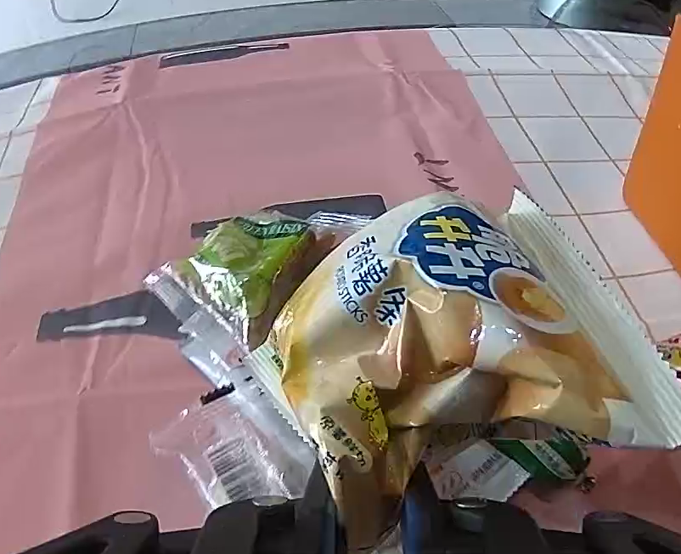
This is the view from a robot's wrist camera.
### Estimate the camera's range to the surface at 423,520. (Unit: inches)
4.0 in.

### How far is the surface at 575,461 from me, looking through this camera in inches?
8.2 in.

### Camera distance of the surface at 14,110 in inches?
16.7 in.

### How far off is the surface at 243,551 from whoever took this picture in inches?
3.3 in.

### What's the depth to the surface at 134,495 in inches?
8.5 in.

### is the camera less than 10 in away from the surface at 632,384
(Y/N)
Y.

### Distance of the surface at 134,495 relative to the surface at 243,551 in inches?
6.0 in.

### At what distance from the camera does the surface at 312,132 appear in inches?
14.9 in.

